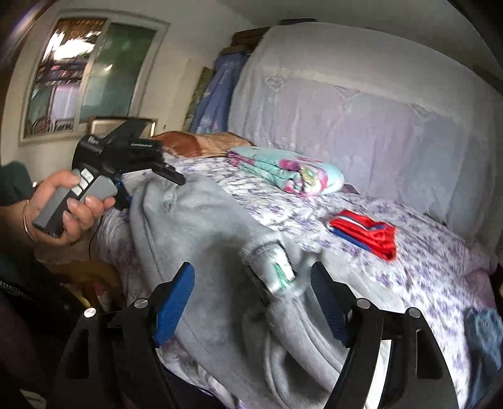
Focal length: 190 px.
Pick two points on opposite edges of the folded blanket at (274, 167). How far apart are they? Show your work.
True size ≈ 55.2 cm
Opposite edges: (227, 152), (341, 188)
Size in pixels = √((341 − 227)² + (188 − 152)²) = 120 px
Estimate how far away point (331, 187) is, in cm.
78.9
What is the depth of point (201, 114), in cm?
149.9
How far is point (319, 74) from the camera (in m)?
0.84
